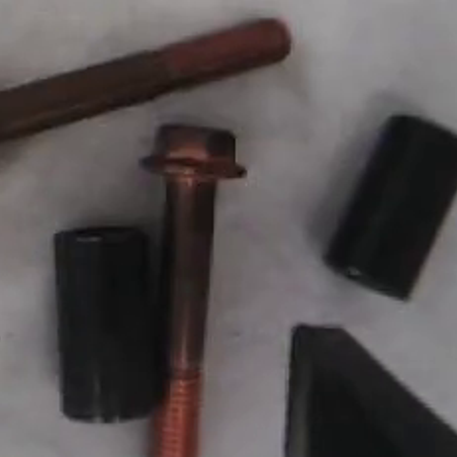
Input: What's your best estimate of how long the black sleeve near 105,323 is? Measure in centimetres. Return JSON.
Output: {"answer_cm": 3.7}
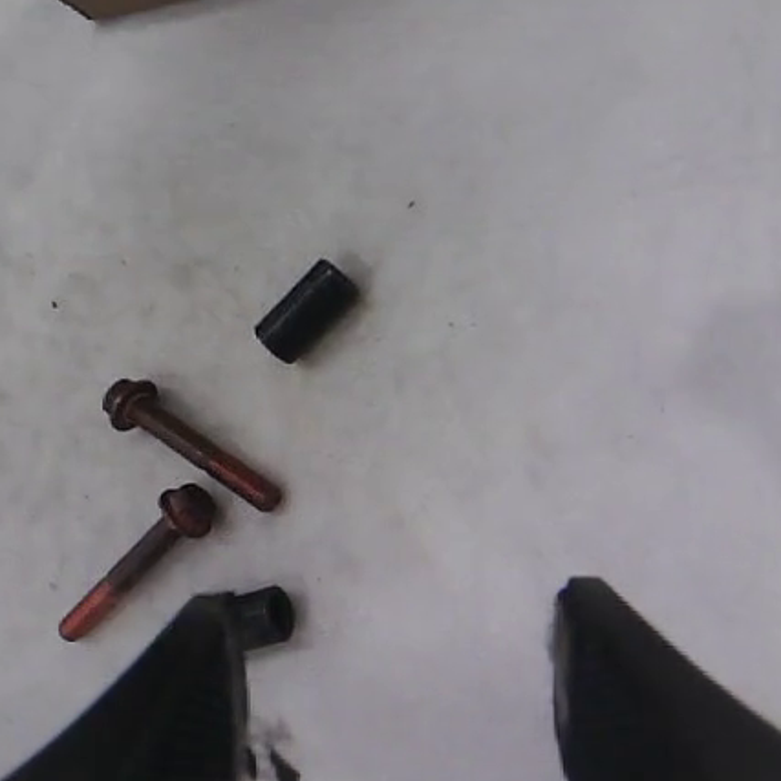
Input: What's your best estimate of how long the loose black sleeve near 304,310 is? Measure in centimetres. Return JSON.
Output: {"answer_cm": 3.5}
